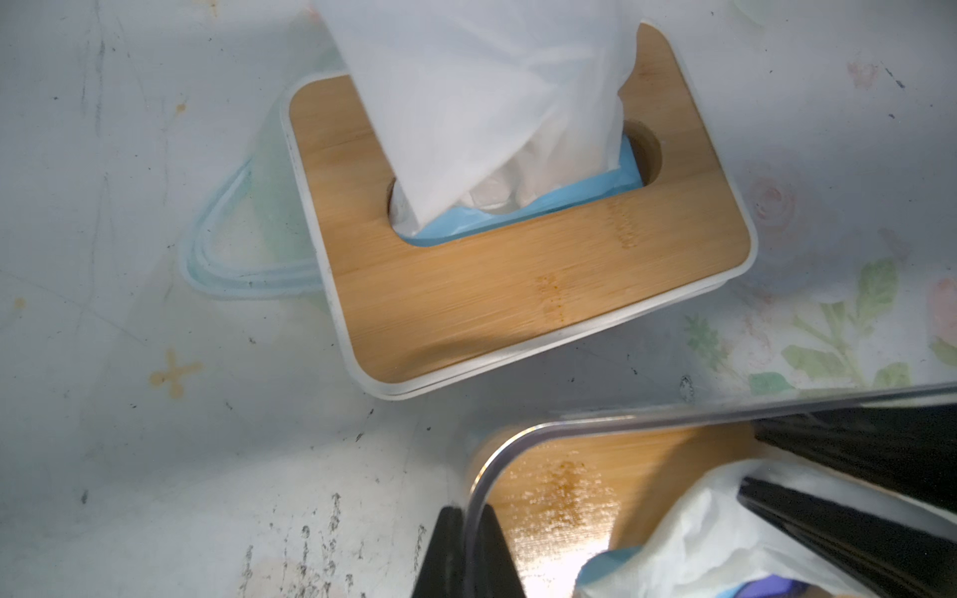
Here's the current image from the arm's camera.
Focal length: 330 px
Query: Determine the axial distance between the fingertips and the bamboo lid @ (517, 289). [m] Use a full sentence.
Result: The remaining forward travel before the fingers are even with the bamboo lid @ (517, 289) is 0.054 metres.
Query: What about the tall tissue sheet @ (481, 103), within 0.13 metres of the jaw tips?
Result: Yes.
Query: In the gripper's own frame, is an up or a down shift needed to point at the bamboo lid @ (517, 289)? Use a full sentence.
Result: To aim directly at the bamboo lid @ (517, 289), the end effector must shift, in its own frame, up.
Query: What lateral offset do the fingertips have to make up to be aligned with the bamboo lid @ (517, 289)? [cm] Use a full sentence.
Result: The left/right gap between the gripper fingers and the bamboo lid @ (517, 289) measures 1.8 centimetres to the right.
